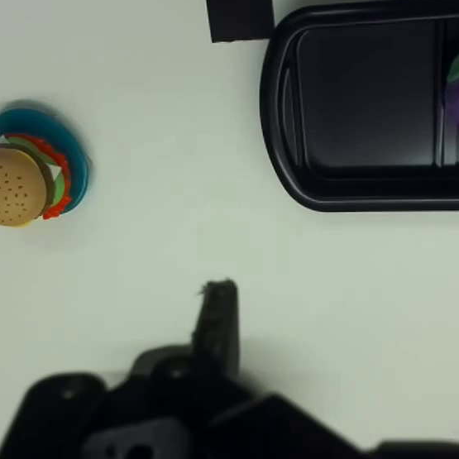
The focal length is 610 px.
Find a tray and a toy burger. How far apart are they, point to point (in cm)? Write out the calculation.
Tray: pixel (366, 95), depth ~ 46.3 cm
Toy burger: pixel (7, 188), depth ~ 49.4 cm
Offset in the image plane ~ 29.6 cm
Depth offset = 49.4 - 46.3 = 3.1 cm
Distance = sqrt(offset in the image plane**2 + depth offset**2) = sqrt(29.6**2 + 3.1**2) = 29.8 cm
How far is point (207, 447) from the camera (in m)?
0.10
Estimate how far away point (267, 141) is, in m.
0.47
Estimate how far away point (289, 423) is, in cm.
9.3
